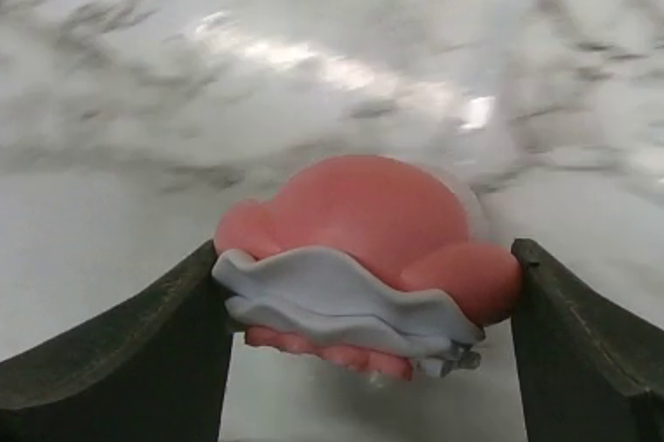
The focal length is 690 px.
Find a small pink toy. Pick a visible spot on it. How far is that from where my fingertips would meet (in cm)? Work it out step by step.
Where the fingertips would meet: pixel (374, 259), depth ≈ 14.9 cm
Small pink toy: pixel (365, 270), depth ≈ 11.8 cm
Ahead = object depth - fingertip depth = 11.8 - 14.9 = -3.1 cm
Right of the fingertips ≈ 0.0 cm
Down from the fingertips ≈ -0.2 cm
Distance = √(ahead² + right² + down²) = √((-3.1)² + 0.0² + (-0.2)²) = 3.1 cm
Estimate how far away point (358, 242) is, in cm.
12.0
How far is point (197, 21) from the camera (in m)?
0.191
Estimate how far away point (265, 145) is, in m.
0.186
